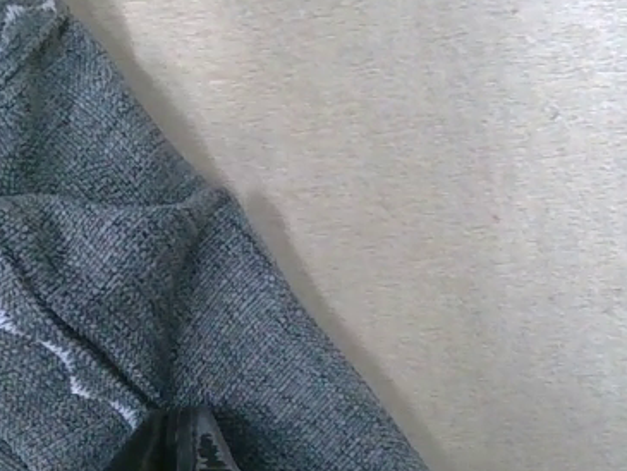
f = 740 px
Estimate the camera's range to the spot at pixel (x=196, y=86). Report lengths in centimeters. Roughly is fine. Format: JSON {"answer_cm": 16}
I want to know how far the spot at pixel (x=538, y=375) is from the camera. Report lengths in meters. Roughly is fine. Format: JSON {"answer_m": 0.16}
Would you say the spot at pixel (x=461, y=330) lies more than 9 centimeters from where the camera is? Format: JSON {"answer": true}
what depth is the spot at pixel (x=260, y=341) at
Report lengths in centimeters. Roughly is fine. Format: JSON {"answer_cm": 15}
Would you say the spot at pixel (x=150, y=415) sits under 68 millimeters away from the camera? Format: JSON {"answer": false}
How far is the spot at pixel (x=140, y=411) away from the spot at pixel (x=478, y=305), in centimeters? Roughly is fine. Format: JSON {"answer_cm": 7}
